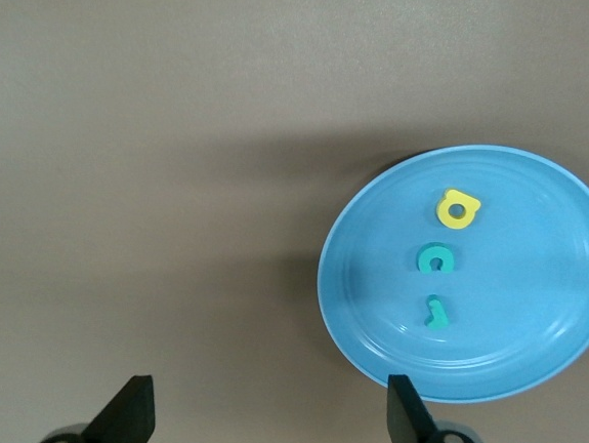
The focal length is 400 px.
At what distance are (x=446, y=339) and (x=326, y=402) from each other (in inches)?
4.67

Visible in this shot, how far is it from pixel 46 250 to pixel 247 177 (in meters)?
0.186

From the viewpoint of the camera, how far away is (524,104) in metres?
0.250

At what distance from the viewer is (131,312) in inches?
13.33

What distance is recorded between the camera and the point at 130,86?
0.278 m

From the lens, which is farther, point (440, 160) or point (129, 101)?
point (129, 101)

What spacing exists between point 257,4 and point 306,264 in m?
0.179

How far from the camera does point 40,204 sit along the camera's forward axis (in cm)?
31.7

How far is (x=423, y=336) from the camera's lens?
30.4 centimetres

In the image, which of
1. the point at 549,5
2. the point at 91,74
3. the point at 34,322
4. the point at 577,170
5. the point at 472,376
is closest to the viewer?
the point at 549,5

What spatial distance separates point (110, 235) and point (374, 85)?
230 mm

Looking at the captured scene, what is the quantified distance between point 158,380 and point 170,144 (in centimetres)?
21.7

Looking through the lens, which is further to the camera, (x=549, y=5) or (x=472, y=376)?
(x=472, y=376)

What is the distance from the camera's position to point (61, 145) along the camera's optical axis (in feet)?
0.979

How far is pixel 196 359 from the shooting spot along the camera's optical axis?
34.6 centimetres

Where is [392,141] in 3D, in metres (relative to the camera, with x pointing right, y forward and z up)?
(0.066, 0.268, 0.054)

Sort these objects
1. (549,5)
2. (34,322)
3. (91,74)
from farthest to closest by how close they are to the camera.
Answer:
(34,322) > (91,74) > (549,5)

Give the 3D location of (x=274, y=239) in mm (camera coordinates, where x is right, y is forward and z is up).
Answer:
(-15, 301, -14)

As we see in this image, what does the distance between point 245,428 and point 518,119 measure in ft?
1.111

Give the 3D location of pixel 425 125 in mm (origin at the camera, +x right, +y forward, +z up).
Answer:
(86, 262, 63)

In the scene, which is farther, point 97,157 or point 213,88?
point 97,157

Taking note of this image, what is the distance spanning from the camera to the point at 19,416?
397 mm

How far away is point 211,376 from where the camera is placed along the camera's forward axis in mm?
350
